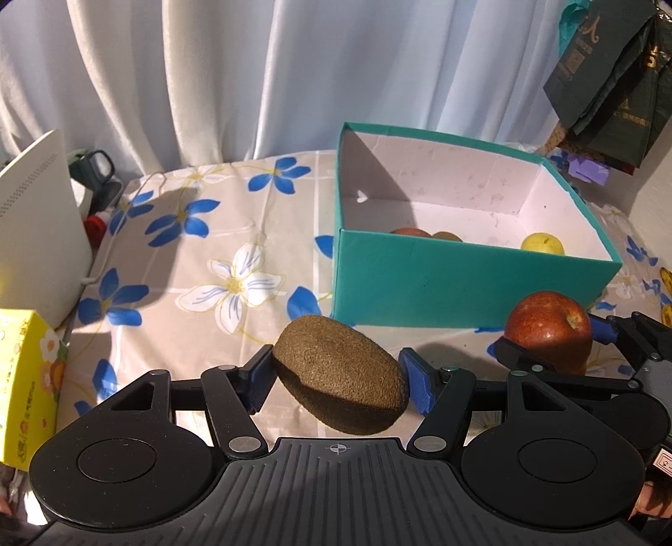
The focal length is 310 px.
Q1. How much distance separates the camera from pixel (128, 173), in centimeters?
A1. 42.7 cm

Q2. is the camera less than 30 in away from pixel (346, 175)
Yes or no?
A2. Yes

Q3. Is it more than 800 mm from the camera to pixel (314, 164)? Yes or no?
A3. No

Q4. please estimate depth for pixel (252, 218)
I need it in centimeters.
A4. 37.2 cm

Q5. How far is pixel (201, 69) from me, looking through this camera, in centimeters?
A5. 32.9 cm

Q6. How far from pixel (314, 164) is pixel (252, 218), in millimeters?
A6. 157 mm

